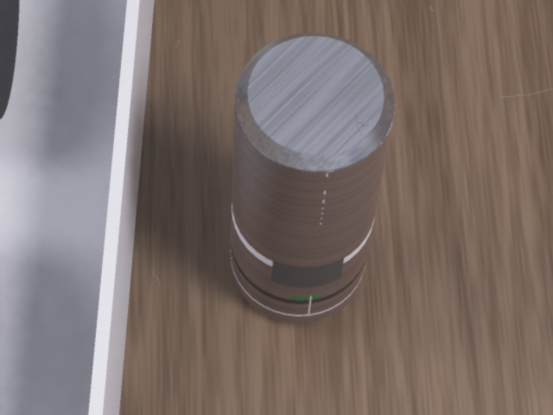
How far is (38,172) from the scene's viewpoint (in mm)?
704

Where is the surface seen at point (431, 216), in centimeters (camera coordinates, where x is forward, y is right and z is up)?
(70.5, 6.3, -0.4)

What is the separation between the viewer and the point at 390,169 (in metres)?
0.71

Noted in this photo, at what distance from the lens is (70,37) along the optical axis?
0.73 metres

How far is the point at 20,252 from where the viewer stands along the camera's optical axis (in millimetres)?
688

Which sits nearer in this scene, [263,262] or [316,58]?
[316,58]

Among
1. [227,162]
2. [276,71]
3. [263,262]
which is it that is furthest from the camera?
[227,162]

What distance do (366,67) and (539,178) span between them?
0.526ft

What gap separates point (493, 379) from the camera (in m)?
0.67

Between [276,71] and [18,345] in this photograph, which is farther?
[18,345]

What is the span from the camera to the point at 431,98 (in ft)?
2.39

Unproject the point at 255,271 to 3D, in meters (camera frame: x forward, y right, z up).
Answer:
(0.650, -0.008, -0.024)

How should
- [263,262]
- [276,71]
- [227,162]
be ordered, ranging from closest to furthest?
[276,71]
[263,262]
[227,162]

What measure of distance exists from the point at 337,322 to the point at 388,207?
55 mm

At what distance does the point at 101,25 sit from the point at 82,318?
134 mm

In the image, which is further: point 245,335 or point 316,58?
point 245,335

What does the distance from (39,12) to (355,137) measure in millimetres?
221

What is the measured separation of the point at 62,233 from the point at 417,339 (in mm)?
147

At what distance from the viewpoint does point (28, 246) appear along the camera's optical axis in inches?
27.12

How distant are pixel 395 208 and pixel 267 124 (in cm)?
15.0

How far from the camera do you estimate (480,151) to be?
719mm

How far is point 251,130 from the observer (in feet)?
1.87

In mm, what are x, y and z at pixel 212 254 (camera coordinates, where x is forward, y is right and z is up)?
(693, -26, -19)
